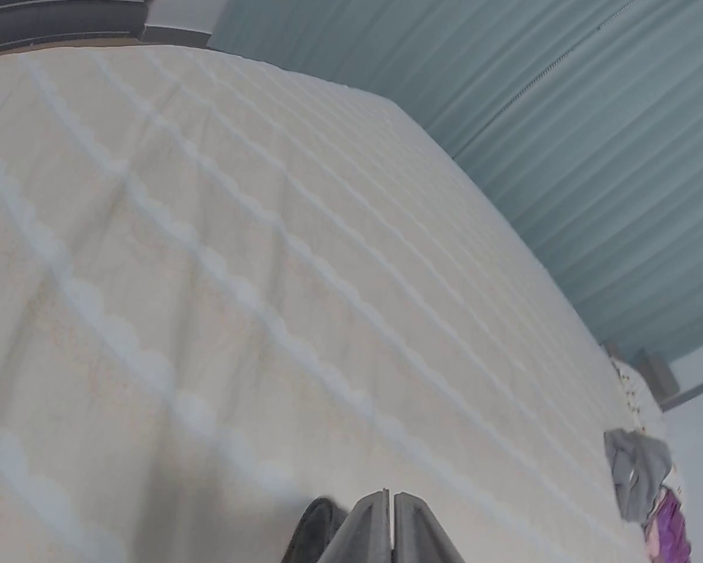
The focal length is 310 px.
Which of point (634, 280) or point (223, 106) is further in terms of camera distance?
point (634, 280)

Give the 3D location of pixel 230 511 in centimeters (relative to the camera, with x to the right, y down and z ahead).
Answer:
(-6.1, 10.4, 11.5)

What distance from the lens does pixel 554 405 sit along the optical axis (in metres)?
0.397

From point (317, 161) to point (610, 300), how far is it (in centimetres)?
171.2

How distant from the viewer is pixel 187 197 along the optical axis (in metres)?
0.224

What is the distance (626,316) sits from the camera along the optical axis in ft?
4.266

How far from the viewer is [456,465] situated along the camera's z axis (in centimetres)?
21.0

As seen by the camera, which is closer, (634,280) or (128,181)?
(128,181)

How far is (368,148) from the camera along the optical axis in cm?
55.4

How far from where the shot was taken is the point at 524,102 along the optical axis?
1.172 m

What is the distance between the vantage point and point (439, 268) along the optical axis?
1.342 ft

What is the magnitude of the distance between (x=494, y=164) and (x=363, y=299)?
1.379m

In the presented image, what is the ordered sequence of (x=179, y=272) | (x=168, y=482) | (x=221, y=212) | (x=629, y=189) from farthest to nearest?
(x=629, y=189) → (x=221, y=212) → (x=179, y=272) → (x=168, y=482)

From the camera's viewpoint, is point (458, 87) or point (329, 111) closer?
point (329, 111)

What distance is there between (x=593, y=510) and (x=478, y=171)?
1.423m

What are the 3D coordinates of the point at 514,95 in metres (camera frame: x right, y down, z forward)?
(0.687, -0.865, 1.183)

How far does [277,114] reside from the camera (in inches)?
16.46

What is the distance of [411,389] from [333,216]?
193 mm

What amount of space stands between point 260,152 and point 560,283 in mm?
1610

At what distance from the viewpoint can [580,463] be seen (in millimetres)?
346

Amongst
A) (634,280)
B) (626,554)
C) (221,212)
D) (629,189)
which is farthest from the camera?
(634,280)

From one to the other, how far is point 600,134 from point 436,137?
2.486 ft

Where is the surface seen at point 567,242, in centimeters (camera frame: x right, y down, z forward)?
(105.5, -23.6, 131.6)
